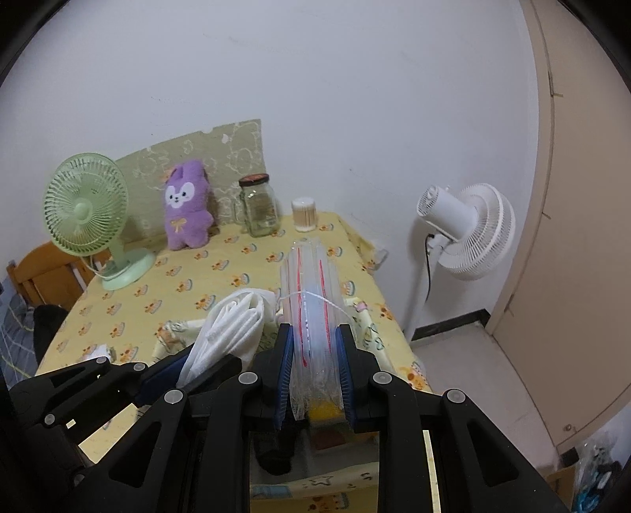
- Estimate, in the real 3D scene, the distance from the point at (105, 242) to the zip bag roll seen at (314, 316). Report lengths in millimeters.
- About 521mm
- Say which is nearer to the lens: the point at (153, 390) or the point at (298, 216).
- The point at (153, 390)
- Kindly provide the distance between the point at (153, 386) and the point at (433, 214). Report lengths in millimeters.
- About 617mm
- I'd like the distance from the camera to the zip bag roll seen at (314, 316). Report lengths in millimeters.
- About 120mm
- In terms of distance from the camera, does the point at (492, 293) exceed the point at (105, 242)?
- Yes
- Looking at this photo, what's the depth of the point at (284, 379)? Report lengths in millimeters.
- About 82mm
